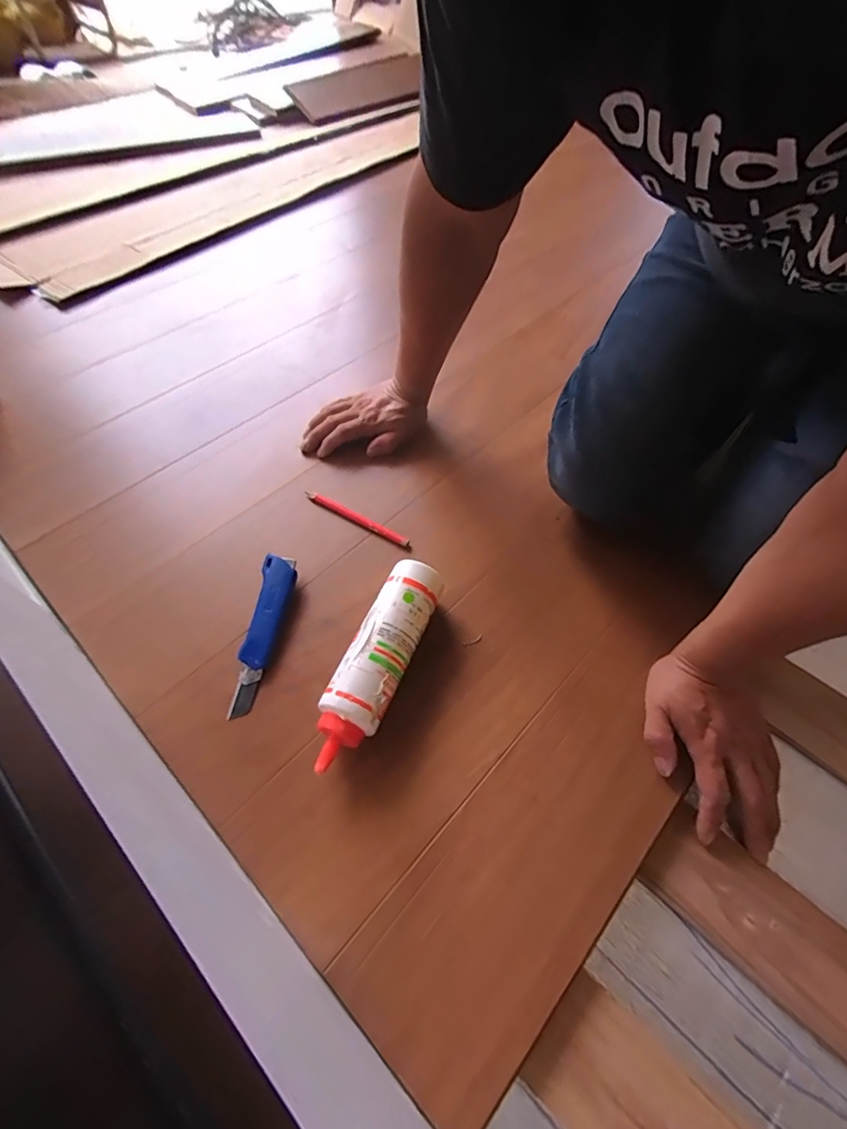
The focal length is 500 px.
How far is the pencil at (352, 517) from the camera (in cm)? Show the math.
Edge pixels: (306, 493), (410, 546)
Real span across the view ≈ 14.0 cm
Span in the image = √((410 − 306)² + (546 − 493)²) = 117 px
Depth = focal length × real span / span in the image = 500 × 14.0 / 117 = 59.8 cm
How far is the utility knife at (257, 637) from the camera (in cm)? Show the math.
Edge pixels: (284, 557), (239, 717)
Real span across the view ≈ 16.8 cm
Span in the image = √((284 − 239)² + (717 − 557)²) = 166 px
Depth = focal length × real span / span in the image = 500 × 16.8 / 166 = 50.6 cm
